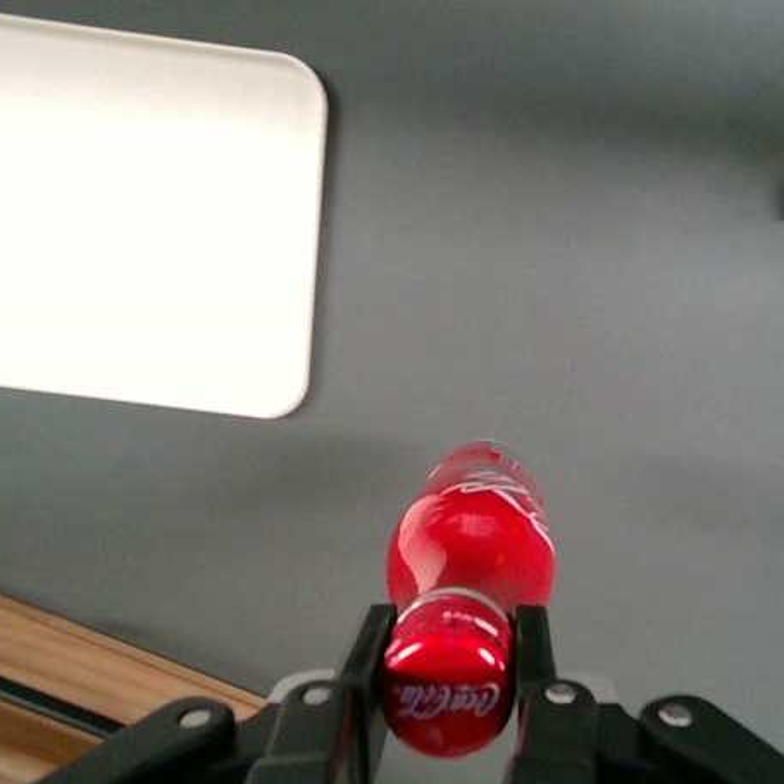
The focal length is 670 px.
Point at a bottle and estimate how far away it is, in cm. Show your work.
Position in the image: (471, 550)
Opposite edges: (391, 596), (547, 600)
Apparent size = sqrt((547 - 391)^2 + (600 - 596)^2) = 156 px
Real size ≈ 4.5 cm
Distance from the camera = focal length * real size / apparent size = 670 * 4.5 / 156 = 19.3 cm
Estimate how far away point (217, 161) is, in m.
0.489
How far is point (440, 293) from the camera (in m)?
0.513
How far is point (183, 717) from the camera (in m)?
0.104
